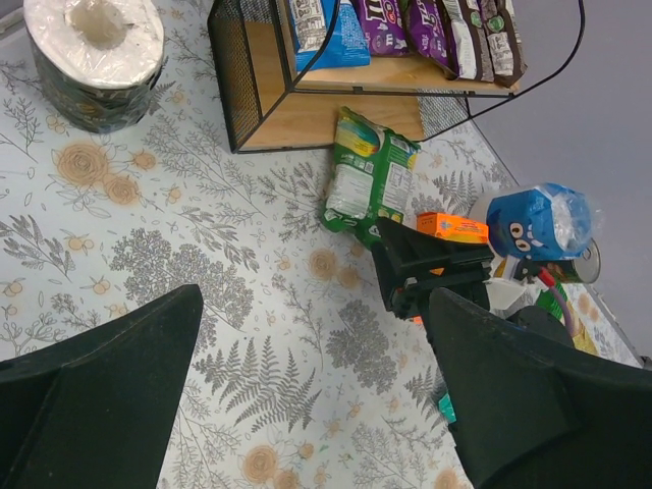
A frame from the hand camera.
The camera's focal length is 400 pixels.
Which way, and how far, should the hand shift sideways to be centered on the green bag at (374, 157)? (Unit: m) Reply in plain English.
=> The sideways correction needed to align the end effector with the green bag at (374, 157) is 0.071 m to the right.
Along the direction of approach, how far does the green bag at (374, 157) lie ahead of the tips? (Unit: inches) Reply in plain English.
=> The forward distance from the fingertips along the gripper's axis to the green bag at (374, 157) is 13.1 in.
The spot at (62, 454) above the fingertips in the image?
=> No.
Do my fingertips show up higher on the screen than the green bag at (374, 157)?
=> No.
